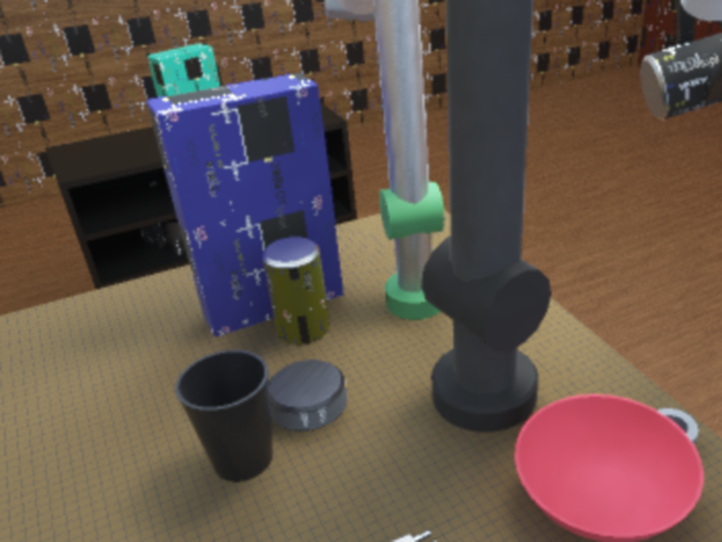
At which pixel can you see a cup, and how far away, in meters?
(230, 426), 0.671 meters

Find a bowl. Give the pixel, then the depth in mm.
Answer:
(608, 467), 675 mm

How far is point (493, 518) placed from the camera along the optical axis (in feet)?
2.124

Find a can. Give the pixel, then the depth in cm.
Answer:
(306,395), 76.9 cm

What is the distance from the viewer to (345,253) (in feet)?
3.537

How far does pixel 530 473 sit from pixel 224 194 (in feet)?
1.517

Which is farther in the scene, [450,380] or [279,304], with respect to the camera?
[279,304]

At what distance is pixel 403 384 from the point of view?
817 millimetres

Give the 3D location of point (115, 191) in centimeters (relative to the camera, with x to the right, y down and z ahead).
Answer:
(-67.9, -22.0, 212.4)

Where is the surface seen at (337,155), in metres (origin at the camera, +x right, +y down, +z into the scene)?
(-0.067, -0.350, 2.181)

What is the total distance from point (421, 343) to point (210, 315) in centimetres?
26.3

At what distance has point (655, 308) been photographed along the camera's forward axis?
240.7cm

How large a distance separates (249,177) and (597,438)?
487mm

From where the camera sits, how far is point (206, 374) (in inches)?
28.51

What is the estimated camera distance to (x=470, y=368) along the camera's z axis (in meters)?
0.727

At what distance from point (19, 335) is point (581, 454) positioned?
2.356ft

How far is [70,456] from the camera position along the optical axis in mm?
781

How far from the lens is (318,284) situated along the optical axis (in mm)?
866
